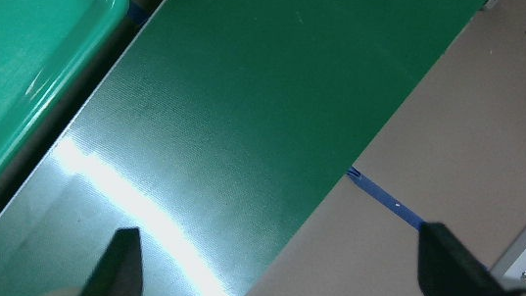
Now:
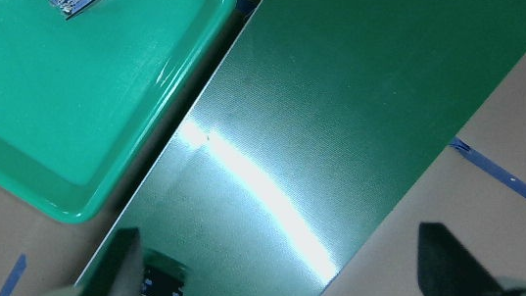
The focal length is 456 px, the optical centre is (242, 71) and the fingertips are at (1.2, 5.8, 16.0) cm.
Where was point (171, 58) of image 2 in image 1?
[46, 67]
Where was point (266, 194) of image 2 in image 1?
[152, 224]
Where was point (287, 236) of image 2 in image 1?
[178, 268]
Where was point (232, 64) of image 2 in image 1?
[117, 77]
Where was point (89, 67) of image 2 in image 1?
out of view
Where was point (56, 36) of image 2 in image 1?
out of view
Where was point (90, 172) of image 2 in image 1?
out of view
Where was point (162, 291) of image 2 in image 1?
out of view
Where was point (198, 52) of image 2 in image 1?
[79, 62]
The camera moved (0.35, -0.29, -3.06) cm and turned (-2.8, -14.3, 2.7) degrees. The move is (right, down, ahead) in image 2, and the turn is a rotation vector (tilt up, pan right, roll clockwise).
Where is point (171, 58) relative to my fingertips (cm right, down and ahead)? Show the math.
Same point in image 1: (46, 67)
Lens distortion: small
Without the rotation = (46, 67) rotated by (2.8, 14.3, -2.7) degrees = (169, 52)
Disparity in y = 52 − 58 = -6 px, too small to triangulate
Depth by eye ≈ 34.9 cm
Right of the camera = (x − centre x) × depth / focal length = (171 − 242) × 34.9 / 456 = -5.4 cm
Down from the camera = (y − centre y) × depth / focal length = (58 − 71) × 34.9 / 456 = -1.0 cm
Offset = (right, down, depth) − fingertips = (-5.4, -1.0, 34.9) − (1.2, 5.8, 16.0) = (-6.6, -6.8, 18.9) cm
Between the fingers? no
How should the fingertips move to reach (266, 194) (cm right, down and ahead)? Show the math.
Same point in image 1: (152, 224)
Lens distortion: small
Without the rotation = (152, 224) rotated by (2.8, 14.3, -2.7) degrees = (274, 199)
Disparity in x = 274 − 266 = 8 px, too small to triangulate
Depth by eye ≈ 30.8 cm
Right of the camera = (x − centre x) × depth / focal length = (266 − 242) × 30.8 / 456 = 1.6 cm
Down from the camera = (y − centre y) × depth / focal length = (194 − 71) × 30.8 / 456 = 8.3 cm
Offset = (right, down, depth) − fingertips = (1.6, 8.3, 30.8) − (1.2, 5.8, 16.0) = (0.4, 2.5, 14.8) cm
Between the fingers? no
